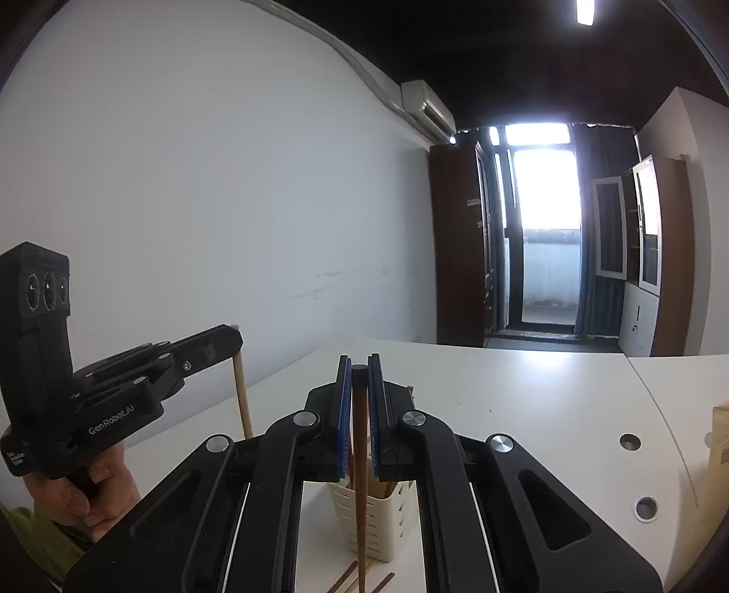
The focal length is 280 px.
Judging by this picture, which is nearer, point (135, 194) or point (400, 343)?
point (135, 194)

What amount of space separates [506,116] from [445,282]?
1.969 metres

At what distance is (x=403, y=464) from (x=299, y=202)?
109.2 centimetres

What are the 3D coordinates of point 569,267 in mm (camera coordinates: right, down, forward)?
(2275, -360, 2475)

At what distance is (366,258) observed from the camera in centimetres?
144.1

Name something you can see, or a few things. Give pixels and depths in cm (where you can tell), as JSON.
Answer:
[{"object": "dark brown chopstick", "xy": [360, 484]}, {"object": "cream utensil holder", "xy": [383, 525], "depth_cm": 22.7}, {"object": "white table", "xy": [524, 402], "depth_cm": 57.2}]

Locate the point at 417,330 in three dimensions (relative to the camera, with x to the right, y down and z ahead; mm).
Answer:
(395, 226, 2059)

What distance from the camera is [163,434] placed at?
514mm

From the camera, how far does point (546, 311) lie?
275.3 cm

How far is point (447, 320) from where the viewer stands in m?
2.371

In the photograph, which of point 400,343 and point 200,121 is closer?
point 200,121

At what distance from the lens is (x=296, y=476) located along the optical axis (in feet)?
0.217

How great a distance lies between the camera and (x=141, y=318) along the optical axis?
561mm

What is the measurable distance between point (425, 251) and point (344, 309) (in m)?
1.073

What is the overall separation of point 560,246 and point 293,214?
9.370 ft

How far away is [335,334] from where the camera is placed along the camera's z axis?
125.8cm

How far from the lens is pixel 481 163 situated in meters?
2.032

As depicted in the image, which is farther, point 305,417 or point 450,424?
point 450,424
